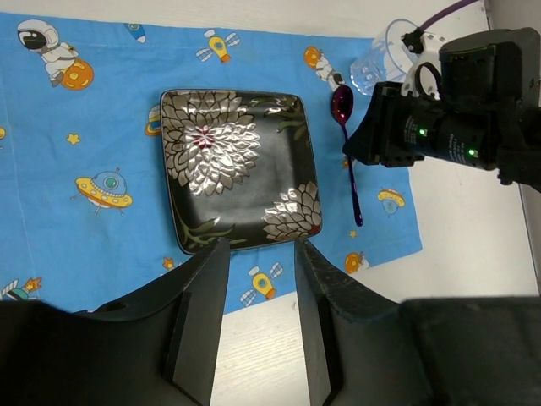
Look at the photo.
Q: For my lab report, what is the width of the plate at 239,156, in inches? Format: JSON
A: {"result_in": 7.5}
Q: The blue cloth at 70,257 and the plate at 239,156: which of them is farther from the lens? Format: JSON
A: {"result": "plate"}
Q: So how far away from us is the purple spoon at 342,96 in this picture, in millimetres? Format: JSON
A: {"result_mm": 490}
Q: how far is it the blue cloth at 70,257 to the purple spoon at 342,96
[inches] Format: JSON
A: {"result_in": 16.1}
